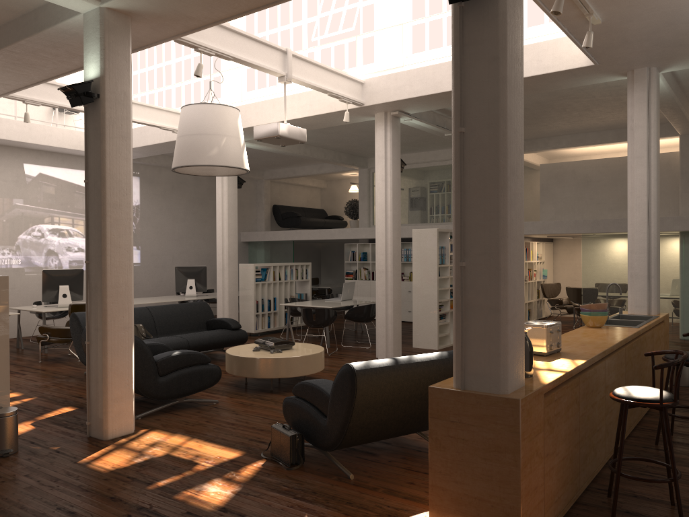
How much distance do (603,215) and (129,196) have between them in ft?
43.2

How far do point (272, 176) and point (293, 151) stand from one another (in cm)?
579

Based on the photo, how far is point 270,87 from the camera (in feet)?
47.5

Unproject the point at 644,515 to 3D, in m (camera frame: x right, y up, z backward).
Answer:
(2.44, -2.09, -4.86)

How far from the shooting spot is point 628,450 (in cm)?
647

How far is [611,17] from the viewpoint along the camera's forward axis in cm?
724

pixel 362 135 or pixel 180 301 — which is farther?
pixel 180 301

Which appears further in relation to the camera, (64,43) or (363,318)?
(363,318)

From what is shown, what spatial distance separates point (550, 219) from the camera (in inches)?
668

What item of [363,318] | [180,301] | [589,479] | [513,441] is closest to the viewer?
[513,441]

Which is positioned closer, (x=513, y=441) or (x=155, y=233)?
(x=513, y=441)

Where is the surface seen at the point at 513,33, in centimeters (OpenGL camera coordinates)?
(119, 157, -419)

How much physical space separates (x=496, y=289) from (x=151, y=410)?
18.2 ft

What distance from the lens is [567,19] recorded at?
730cm

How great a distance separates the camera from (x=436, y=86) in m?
10.6

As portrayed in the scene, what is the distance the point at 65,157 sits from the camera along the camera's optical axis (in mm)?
16736

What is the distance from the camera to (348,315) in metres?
13.7

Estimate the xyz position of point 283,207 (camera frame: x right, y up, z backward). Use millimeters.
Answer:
(-2387, 1991, -23388)

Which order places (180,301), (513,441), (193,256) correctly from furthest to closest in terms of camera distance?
(193,256) → (180,301) → (513,441)

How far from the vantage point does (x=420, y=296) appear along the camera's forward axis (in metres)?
13.5

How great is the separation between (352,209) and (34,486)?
53.7 feet

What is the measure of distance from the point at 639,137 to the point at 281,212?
50.9ft

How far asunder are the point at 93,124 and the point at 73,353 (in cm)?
671
